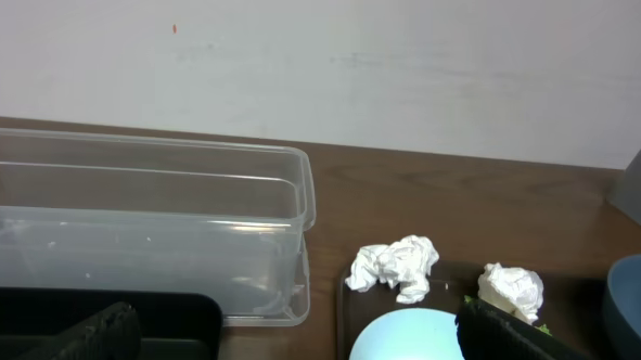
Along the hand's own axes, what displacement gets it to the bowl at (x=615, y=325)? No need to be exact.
Move 0.25 m to the right, 0.14 m down and 0.13 m forward.
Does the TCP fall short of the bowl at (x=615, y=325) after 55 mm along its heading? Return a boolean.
true
